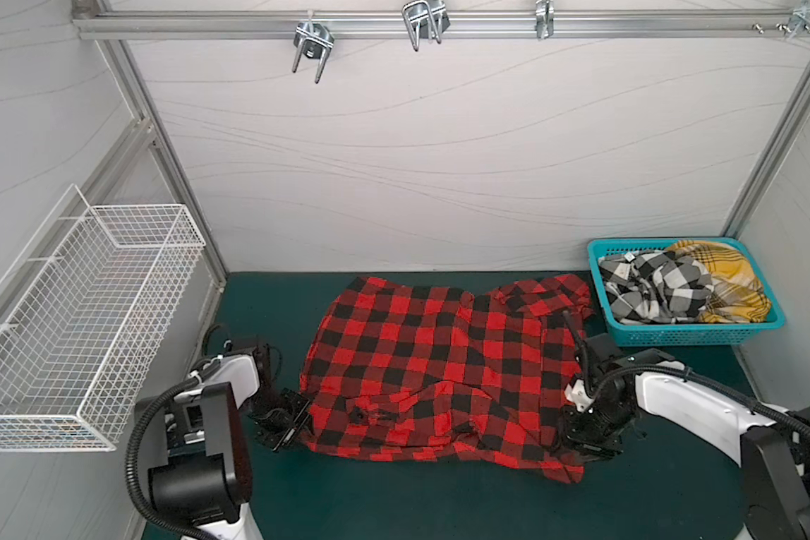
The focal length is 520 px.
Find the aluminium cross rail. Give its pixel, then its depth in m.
(84, 23), 0.787 m
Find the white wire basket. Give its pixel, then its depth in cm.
(61, 348), 70.1 cm
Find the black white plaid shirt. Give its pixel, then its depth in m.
(641, 286), 1.126 m
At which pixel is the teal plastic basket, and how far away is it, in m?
(599, 249), 1.179 m
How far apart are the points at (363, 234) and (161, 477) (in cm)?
78.3
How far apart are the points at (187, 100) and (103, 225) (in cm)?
30.9
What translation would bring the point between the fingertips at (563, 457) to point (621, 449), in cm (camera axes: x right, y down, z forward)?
7.7, -3.4, -7.5
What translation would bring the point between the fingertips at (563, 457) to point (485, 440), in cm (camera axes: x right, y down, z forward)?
-13.4, -2.4, 2.9
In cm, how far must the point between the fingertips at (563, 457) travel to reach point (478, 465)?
15.1
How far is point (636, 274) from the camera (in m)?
1.144
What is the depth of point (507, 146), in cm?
101.6
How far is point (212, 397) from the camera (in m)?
0.530
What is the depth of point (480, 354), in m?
1.095
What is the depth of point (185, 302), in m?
0.759
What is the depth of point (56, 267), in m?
0.707
